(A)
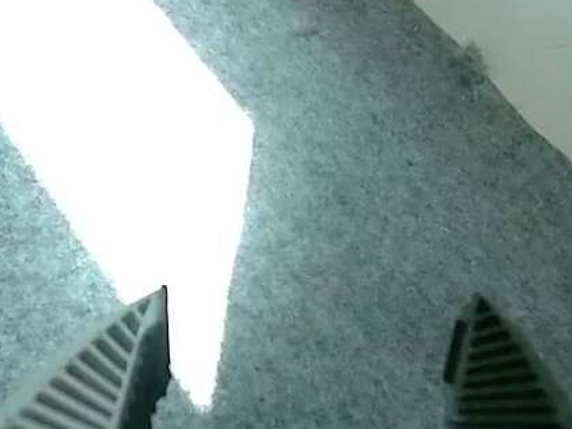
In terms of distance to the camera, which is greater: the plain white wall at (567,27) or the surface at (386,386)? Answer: The plain white wall at (567,27).
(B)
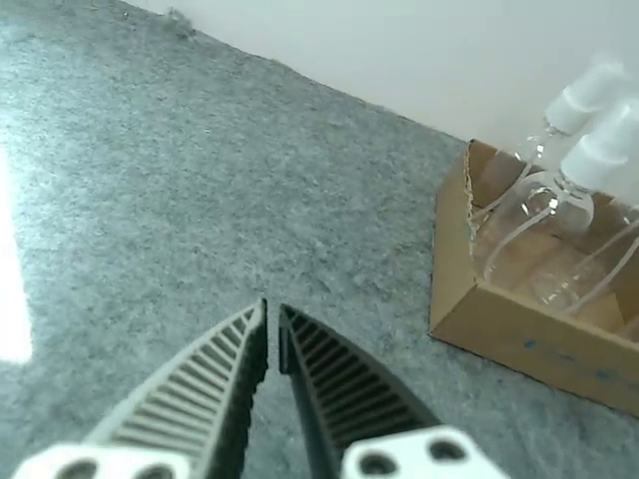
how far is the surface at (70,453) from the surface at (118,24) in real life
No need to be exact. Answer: About 44 centimeters.
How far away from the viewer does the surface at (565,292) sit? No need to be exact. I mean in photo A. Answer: About 41 centimeters.
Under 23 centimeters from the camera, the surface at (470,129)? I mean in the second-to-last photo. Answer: Nope.
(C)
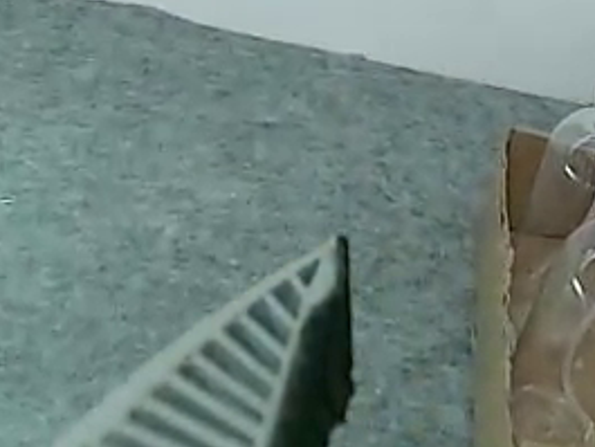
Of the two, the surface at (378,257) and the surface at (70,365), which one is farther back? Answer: The surface at (378,257).
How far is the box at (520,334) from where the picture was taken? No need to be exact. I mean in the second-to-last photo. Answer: About 24 centimeters.
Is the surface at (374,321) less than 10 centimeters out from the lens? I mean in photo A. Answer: Nope.
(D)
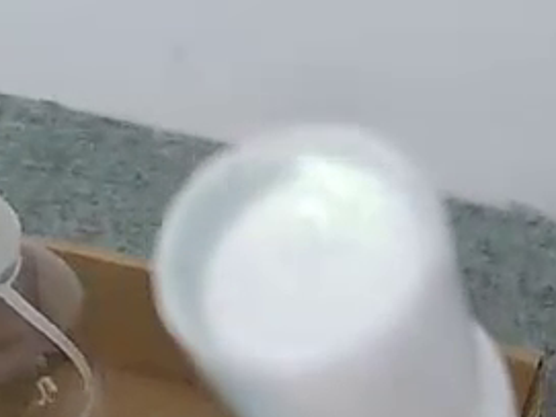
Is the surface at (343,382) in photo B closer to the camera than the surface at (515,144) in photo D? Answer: Yep.
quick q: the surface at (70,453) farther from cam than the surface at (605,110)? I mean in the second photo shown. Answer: Nope.
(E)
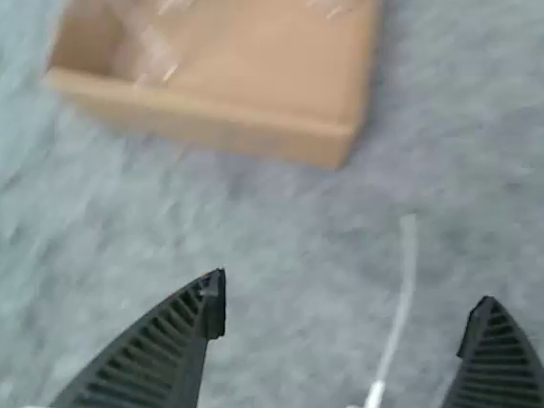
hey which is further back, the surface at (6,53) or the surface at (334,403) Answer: The surface at (6,53).
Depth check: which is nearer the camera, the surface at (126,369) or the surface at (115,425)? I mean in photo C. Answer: The surface at (115,425).
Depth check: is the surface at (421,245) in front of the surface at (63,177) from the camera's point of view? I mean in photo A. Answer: Nope.
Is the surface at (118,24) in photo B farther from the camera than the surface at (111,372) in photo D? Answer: Yep.
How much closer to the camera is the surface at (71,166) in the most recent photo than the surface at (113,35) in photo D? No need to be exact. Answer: 9 centimeters.
